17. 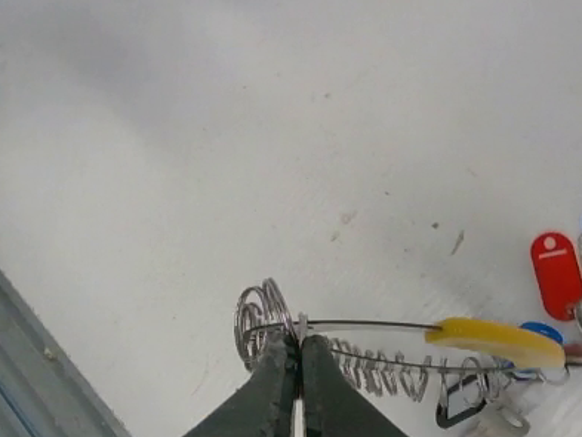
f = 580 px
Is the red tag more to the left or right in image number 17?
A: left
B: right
B
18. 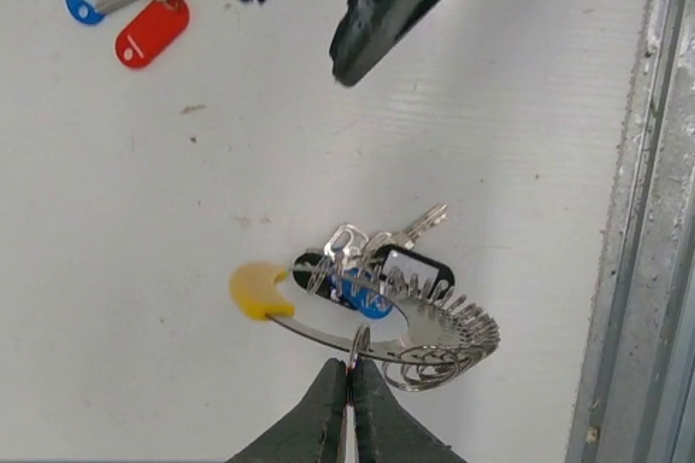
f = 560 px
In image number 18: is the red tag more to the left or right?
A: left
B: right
A
